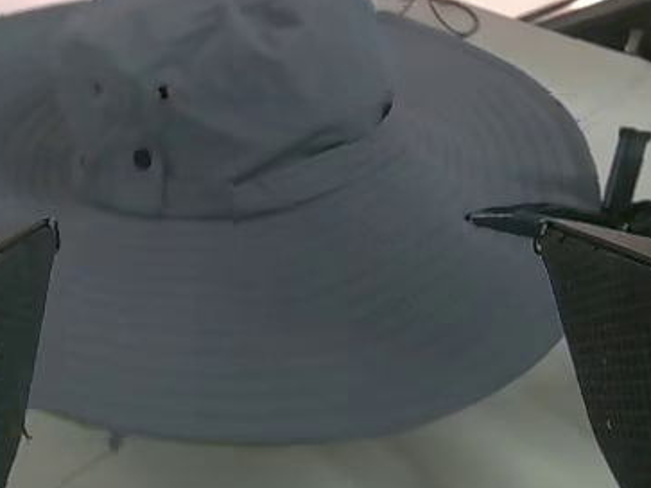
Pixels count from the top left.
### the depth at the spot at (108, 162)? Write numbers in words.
twenty-seven centimetres

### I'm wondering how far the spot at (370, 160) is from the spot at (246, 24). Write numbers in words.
seven centimetres

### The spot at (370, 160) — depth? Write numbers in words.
twenty-eight centimetres

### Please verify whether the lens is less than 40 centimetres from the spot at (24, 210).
yes

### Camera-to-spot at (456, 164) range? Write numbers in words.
thirty centimetres

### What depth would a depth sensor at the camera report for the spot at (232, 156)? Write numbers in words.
twenty-six centimetres

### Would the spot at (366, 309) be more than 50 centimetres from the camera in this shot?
no

